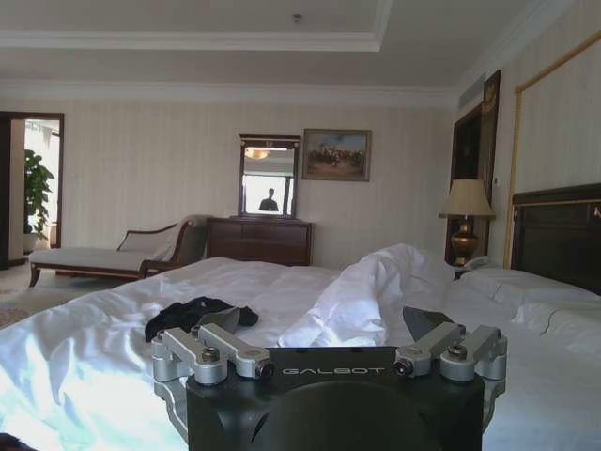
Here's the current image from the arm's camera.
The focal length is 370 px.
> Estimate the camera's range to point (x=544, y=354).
That's 112.2 centimeters.
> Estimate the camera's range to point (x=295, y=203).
That's 438.0 centimeters.
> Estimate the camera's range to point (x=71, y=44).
That's 353.7 centimeters.
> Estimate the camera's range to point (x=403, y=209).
That's 429.9 centimeters.
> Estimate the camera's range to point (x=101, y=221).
That's 462.2 centimeters.
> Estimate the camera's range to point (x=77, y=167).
That's 463.0 centimeters.
